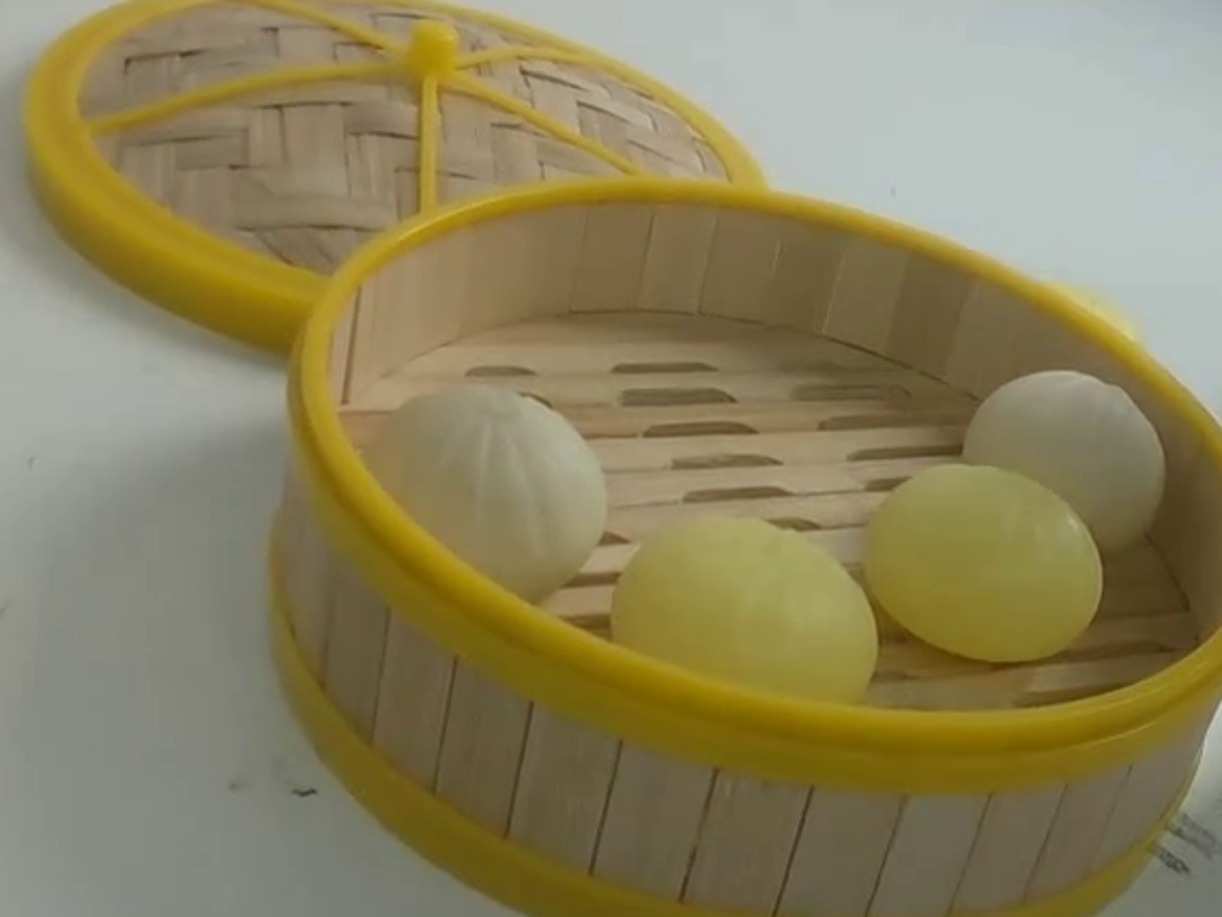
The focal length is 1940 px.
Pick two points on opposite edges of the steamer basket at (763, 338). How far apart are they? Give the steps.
True size ≈ 19.4 cm
Edge pixels: (293, 431), (1203, 735)
Size in the image = √((1203 − 293)² + (735 − 431)²) = 959 px
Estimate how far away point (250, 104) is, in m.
0.564
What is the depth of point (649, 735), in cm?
35.0
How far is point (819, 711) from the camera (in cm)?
35.1
